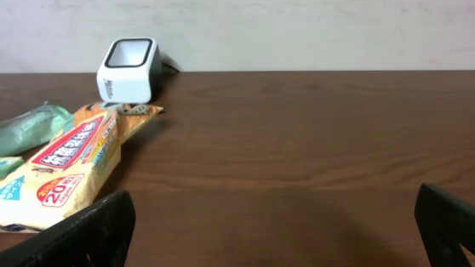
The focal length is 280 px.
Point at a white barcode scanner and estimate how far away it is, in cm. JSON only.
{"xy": [131, 67], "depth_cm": 46.6}
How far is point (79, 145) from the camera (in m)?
0.315
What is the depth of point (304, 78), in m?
0.569
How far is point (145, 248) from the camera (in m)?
0.254
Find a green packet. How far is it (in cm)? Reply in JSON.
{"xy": [27, 131], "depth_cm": 37.0}
